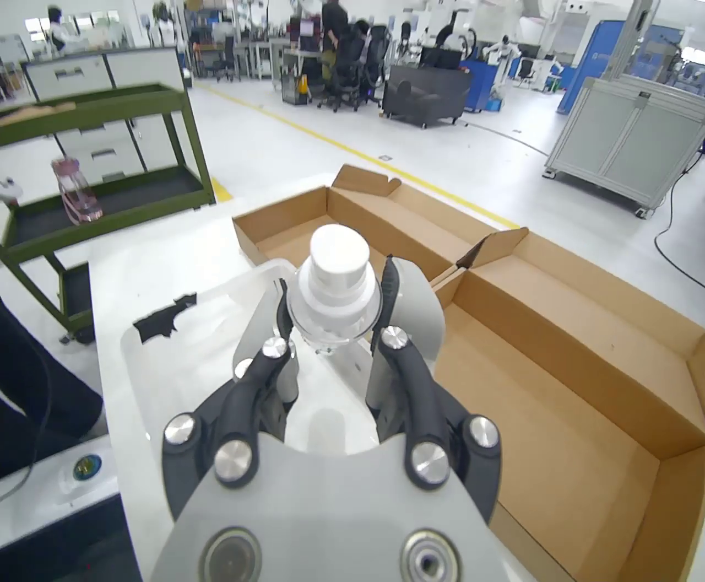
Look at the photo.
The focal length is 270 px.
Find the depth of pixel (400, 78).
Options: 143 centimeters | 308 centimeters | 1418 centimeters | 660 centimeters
308 centimeters
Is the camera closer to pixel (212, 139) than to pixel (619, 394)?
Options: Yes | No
No
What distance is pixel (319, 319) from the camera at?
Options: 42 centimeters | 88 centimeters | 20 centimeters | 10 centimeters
10 centimeters
